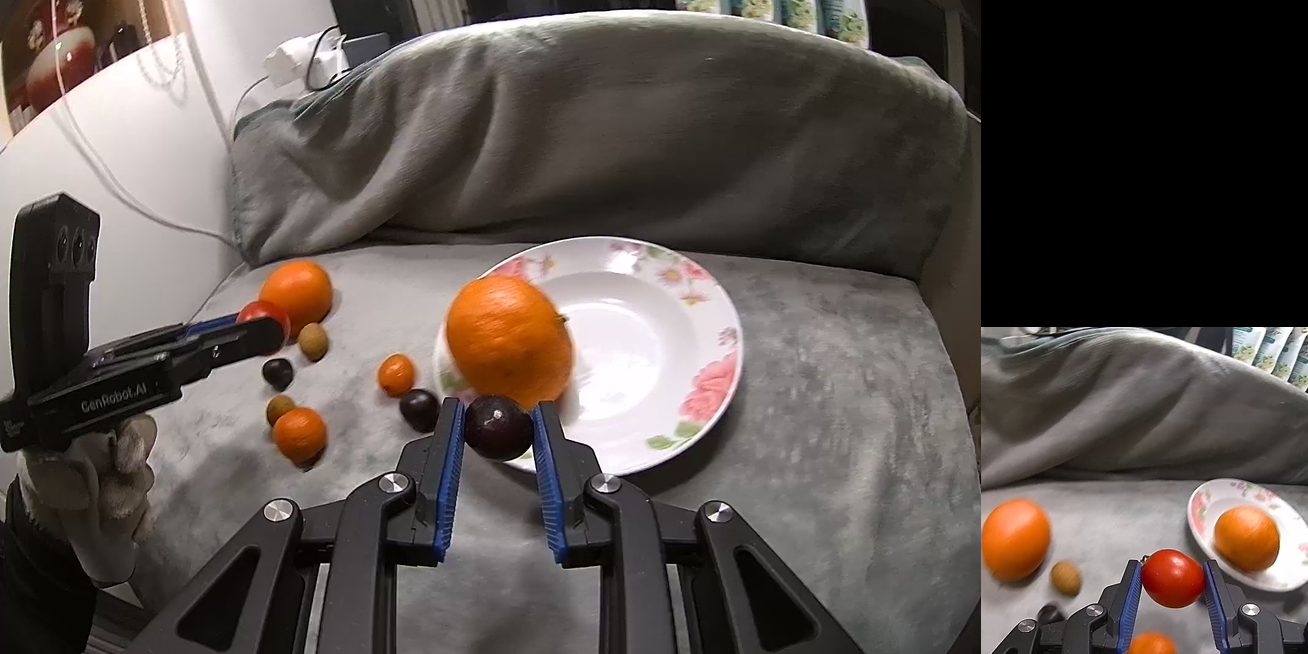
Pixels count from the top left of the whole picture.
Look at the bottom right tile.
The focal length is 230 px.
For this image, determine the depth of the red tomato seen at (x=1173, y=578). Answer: The camera's distance to the red tomato seen at (x=1173, y=578) comes out to 10.4 cm.
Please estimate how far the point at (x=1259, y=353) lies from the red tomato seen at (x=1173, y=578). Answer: The direct distance between the point at (x=1259, y=353) and the red tomato seen at (x=1173, y=578) works out to 54.7 cm.
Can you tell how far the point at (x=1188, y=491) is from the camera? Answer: In camera coordinates, the point at (x=1188, y=491) has a depth of 32.7 cm.
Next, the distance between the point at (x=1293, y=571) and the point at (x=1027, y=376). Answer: The segment joining the point at (x=1293, y=571) and the point at (x=1027, y=376) has a length of 36.3 cm.
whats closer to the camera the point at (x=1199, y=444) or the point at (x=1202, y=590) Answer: From the camera's viewpoint, the closer of the point at (x=1199, y=444) and the point at (x=1202, y=590) is the point at (x=1202, y=590).
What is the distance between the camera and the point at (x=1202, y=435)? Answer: In this image, the depth of the point at (x=1202, y=435) is roughly 30.4 cm.
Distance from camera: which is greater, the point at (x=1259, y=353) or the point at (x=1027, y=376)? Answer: For the point at (x=1259, y=353) versus the point at (x=1027, y=376), the deeper object is the point at (x=1259, y=353).
